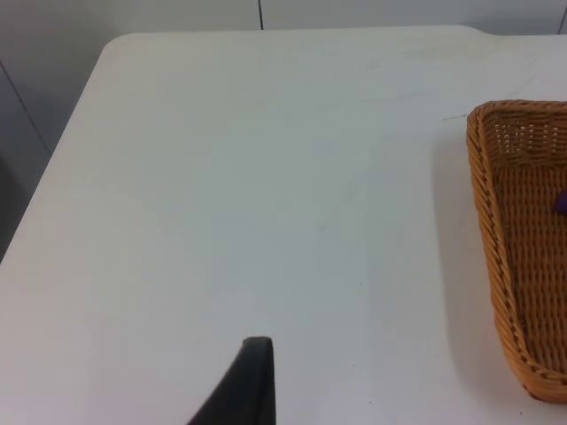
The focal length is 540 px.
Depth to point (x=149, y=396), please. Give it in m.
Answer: Its depth is about 0.421 m.
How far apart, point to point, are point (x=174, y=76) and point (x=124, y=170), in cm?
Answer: 18.1 cm or so.
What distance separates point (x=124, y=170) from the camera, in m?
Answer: About 0.593 m from the camera.
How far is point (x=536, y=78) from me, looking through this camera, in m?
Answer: It's 0.672 m away.
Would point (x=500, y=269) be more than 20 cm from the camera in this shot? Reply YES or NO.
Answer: YES.
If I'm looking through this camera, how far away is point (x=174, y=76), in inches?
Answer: Its depth is about 28.0 in.
